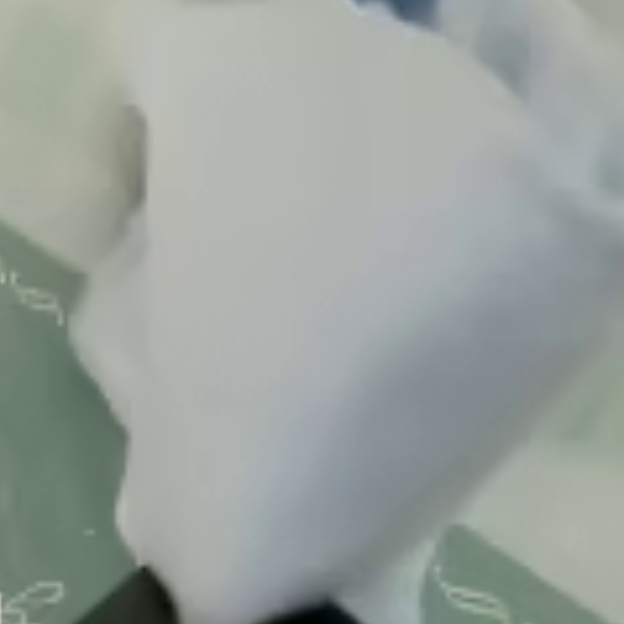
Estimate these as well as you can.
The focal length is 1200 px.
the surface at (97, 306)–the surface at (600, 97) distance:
20.6 cm.
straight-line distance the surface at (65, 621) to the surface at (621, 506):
23.0 cm.
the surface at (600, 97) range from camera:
35.5 cm.
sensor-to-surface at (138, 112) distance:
45.2 cm.
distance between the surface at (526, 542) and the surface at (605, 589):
2.6 cm.
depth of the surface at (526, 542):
37.8 cm.
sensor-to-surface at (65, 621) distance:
47.5 cm.
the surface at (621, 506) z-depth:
36.5 cm.
